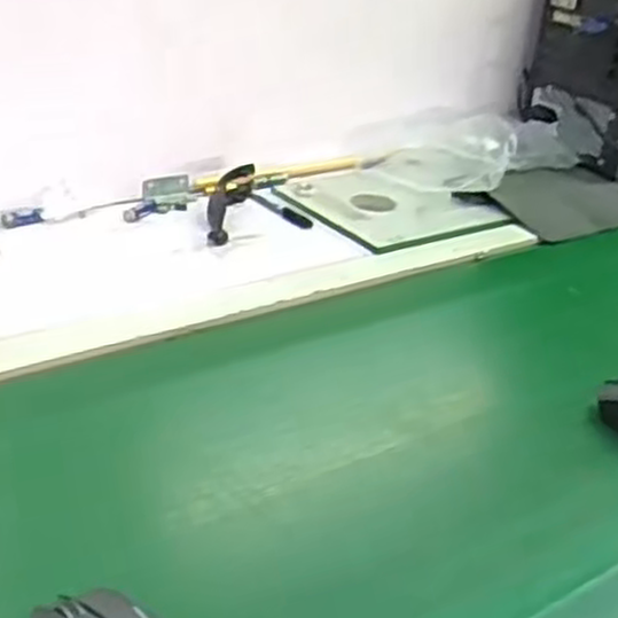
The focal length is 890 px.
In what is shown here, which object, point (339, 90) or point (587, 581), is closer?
point (587, 581)

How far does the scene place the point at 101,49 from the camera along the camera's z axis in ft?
3.128

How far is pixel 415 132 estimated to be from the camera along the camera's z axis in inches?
47.69

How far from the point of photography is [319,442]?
0.672 m

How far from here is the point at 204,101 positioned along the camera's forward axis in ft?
3.423

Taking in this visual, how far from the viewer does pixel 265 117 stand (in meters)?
1.100

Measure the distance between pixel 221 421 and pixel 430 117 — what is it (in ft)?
2.163

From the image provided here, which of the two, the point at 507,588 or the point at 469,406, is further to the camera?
the point at 469,406

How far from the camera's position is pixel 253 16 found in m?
1.033

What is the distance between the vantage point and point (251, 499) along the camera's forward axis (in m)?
0.607

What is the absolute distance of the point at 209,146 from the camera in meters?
1.067

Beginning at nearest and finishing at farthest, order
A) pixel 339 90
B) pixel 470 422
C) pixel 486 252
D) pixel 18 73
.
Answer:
pixel 470 422
pixel 18 73
pixel 486 252
pixel 339 90

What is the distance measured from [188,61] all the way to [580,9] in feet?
1.828

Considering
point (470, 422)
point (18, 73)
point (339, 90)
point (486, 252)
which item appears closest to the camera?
point (470, 422)

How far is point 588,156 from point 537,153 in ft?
0.237

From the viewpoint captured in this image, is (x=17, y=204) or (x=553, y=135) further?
(x=553, y=135)

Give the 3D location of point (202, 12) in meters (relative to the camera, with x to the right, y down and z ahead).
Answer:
(-0.116, -0.323, 0.996)

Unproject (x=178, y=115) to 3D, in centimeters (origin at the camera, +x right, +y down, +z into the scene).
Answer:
(-14.8, -22.0, 103.1)

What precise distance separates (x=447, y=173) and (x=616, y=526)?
0.660 meters

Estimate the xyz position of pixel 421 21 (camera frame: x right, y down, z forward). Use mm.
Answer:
(146, -369, 1167)

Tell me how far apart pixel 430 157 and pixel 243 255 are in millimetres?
376

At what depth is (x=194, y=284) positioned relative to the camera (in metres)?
0.866

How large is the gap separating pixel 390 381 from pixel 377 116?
0.552 m
